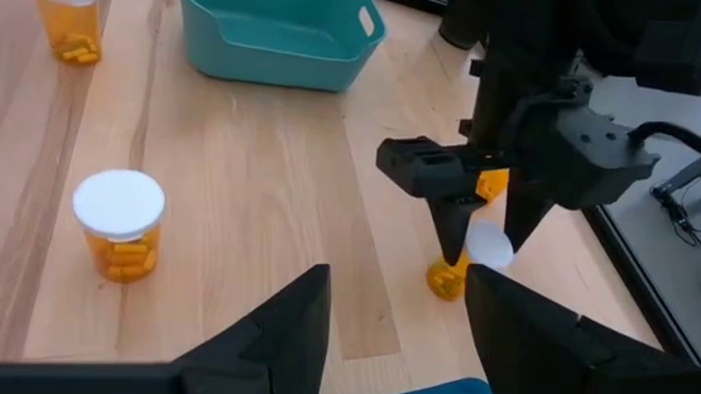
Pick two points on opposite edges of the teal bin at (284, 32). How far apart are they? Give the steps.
True size ≈ 19.5 cm
Edge pixels: (185, 35), (384, 35)
Apparent size = 384 − 185 = 199 px
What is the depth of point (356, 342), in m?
0.296
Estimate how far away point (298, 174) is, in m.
0.372
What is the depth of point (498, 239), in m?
0.318
